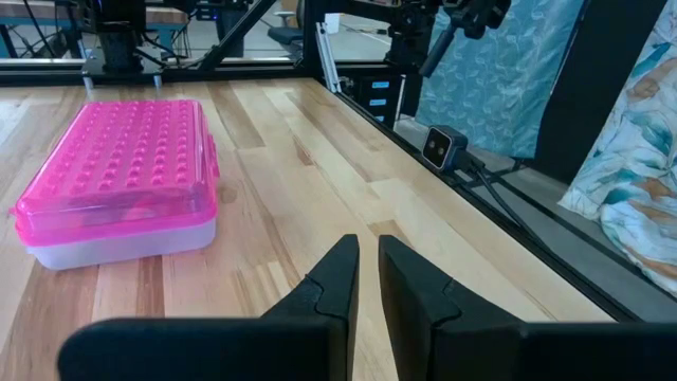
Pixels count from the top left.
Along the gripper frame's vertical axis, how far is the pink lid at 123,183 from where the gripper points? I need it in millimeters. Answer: Down 23 mm.
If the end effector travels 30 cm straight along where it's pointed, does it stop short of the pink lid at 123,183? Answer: No.
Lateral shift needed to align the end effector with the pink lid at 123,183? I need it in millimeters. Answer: Left 171 mm.
